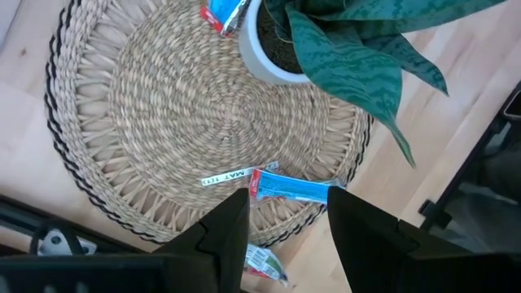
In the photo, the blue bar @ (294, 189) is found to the right of the gripper.
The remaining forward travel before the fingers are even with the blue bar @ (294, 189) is 0.181 m.
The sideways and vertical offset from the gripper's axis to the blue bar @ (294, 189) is 0.027 m right and 0.096 m down.
